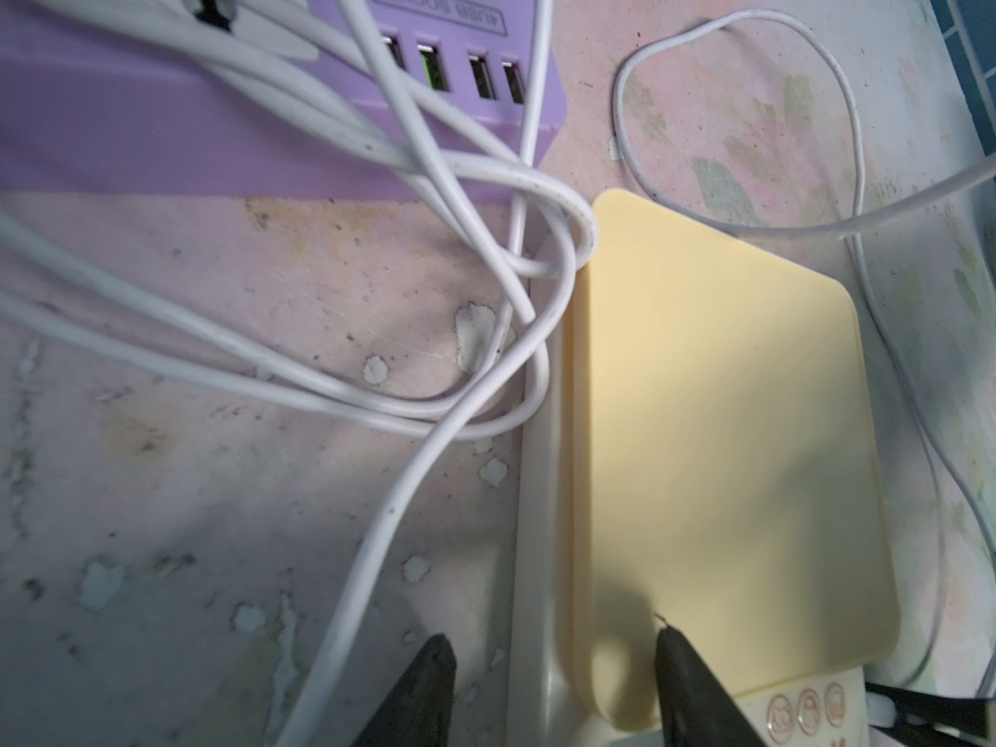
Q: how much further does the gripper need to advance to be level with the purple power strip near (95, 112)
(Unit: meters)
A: 0.023 meters
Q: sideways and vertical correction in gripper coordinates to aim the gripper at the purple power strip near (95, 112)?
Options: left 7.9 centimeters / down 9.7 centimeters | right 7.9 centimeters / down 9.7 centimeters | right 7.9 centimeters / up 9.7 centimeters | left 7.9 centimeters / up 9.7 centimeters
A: left 7.9 centimeters / up 9.7 centimeters
